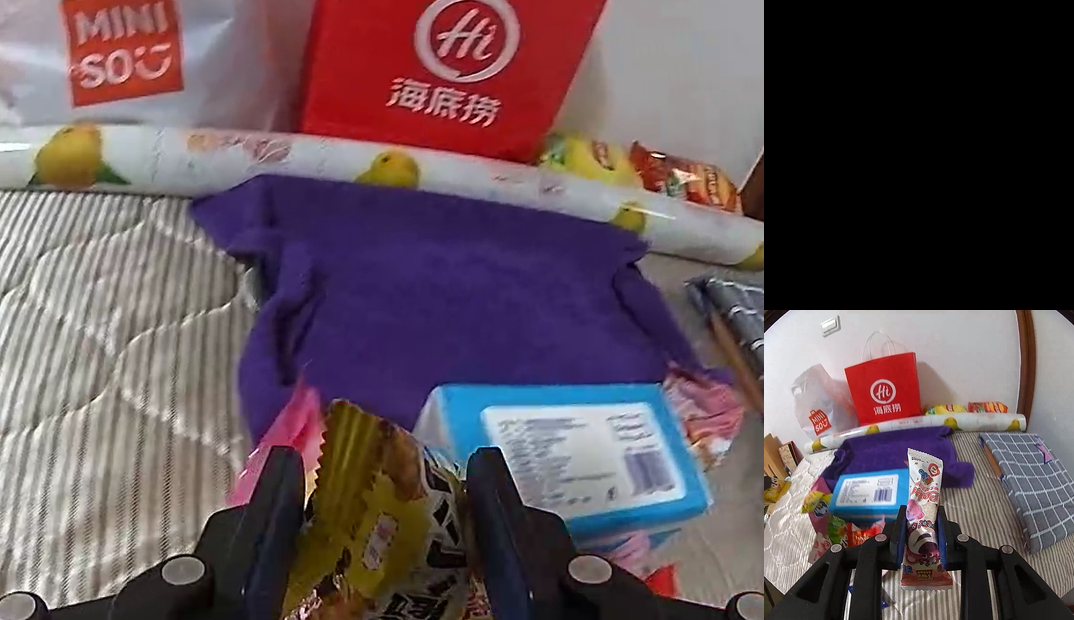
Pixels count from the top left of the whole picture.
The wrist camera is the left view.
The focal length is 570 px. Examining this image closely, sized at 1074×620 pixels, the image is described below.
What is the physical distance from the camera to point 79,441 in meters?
0.265

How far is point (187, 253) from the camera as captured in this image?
0.387 meters

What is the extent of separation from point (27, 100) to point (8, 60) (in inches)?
1.48

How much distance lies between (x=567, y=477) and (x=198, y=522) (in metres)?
0.182

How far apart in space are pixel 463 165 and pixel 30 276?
344mm

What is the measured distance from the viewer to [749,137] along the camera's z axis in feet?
2.282

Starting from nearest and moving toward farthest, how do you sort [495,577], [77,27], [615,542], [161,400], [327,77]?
[495,577], [615,542], [161,400], [77,27], [327,77]

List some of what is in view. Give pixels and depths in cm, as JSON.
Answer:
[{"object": "striped bedcover", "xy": [22, 370], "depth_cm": 28.2}, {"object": "red paper bag", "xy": [459, 10], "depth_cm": 40.4}, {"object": "yellow snack packet", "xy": [383, 554], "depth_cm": 9.9}, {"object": "flowered roll", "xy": [300, 165], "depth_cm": 41.8}, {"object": "purple towel", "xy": [448, 285], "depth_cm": 42.9}]

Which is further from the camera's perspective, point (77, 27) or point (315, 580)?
point (77, 27)

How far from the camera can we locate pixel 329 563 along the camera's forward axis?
0.335 ft

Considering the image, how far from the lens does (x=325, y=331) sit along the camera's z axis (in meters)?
0.362

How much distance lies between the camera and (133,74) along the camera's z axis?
1.204ft

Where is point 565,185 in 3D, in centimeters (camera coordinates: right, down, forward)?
(16.9, -11.4, 49.5)

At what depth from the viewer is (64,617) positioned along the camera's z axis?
0.214 feet

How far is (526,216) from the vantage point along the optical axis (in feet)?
1.584

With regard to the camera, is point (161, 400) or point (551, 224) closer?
point (161, 400)

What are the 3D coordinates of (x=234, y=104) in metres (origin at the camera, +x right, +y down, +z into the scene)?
(-0.116, -0.163, 0.419)

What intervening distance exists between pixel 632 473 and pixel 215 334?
25.6cm
